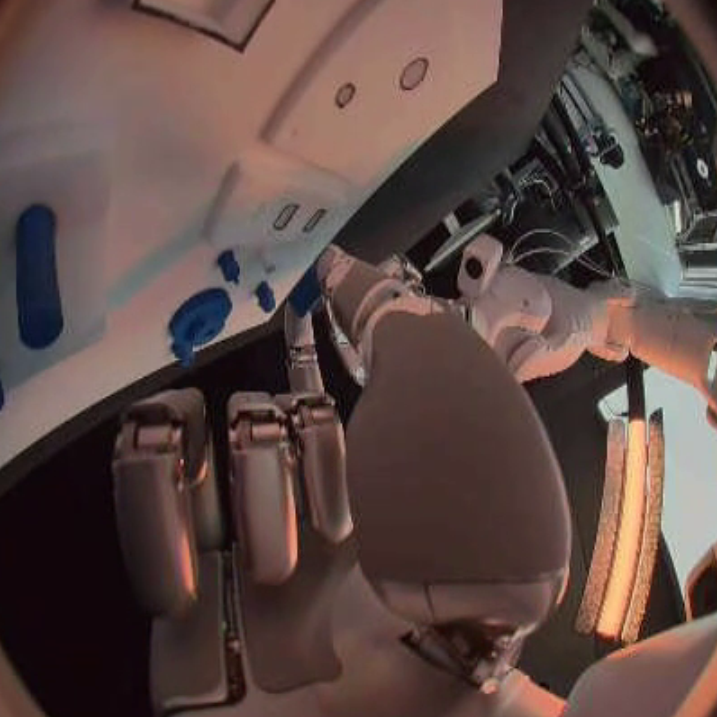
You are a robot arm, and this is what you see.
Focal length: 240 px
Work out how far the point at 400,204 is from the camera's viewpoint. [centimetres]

~32.4 centimetres.

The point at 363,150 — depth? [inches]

~6.3 inches.

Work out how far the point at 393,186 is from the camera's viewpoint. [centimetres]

~26.0 centimetres.

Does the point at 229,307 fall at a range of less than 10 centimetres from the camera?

Nope.

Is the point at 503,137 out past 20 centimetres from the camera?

Yep.

